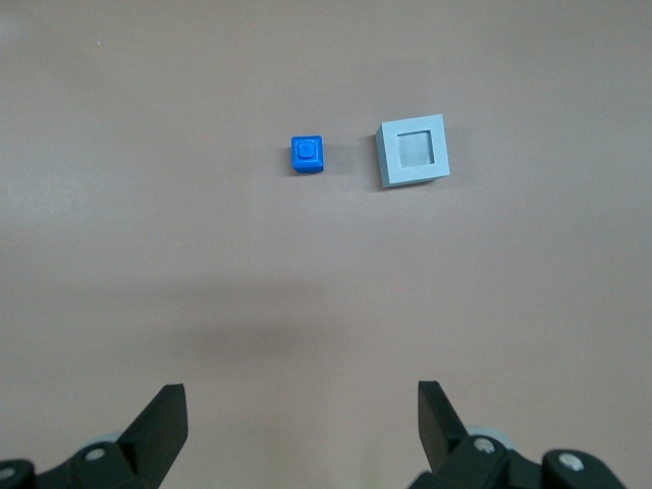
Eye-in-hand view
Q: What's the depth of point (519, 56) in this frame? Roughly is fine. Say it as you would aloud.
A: sixty-three centimetres
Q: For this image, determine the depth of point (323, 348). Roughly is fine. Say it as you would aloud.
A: sixty-five centimetres
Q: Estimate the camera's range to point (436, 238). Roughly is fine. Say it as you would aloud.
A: sixty-five centimetres
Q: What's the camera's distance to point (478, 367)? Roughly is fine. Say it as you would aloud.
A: sixty-five centimetres
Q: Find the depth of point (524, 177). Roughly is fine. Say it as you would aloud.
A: sixty-five centimetres
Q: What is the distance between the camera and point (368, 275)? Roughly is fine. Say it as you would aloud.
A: sixty-five centimetres
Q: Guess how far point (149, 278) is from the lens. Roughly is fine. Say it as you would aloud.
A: sixty-five centimetres
